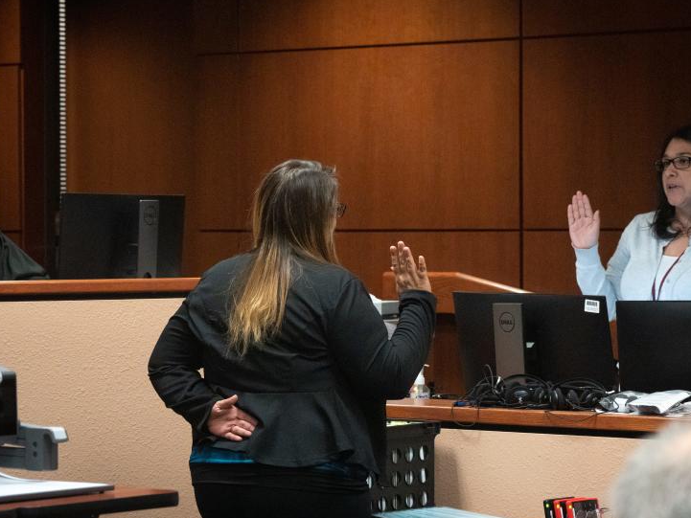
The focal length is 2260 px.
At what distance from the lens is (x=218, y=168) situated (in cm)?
1206

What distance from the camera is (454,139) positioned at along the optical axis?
36.8ft

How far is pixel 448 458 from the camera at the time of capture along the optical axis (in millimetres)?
5668

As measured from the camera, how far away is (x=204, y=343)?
16.0ft

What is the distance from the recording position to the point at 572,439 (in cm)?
543

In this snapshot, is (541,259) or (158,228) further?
(541,259)

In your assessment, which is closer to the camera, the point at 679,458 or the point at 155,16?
the point at 679,458

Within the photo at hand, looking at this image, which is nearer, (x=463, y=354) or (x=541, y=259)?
(x=463, y=354)

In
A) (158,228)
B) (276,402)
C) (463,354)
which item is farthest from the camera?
(158,228)

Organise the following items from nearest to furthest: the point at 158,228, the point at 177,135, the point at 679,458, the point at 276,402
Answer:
1. the point at 679,458
2. the point at 276,402
3. the point at 158,228
4. the point at 177,135

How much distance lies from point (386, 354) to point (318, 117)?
707cm

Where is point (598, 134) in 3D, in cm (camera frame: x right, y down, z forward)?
(120, -59, 1073)

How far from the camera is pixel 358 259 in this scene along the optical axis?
1164 centimetres

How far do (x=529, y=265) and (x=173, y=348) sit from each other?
20.1ft

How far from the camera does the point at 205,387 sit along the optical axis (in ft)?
16.3

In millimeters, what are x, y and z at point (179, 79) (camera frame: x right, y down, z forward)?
(-918, -993, 12481)

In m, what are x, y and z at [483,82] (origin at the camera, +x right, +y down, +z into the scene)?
(0.68, -0.87, 11.12)

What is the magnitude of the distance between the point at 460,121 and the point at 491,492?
5.76 metres

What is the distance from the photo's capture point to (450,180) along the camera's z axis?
11.3 metres

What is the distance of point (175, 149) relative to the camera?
41.0ft

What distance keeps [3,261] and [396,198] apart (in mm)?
3594

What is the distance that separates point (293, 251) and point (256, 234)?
15cm

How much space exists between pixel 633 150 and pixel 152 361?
585 cm
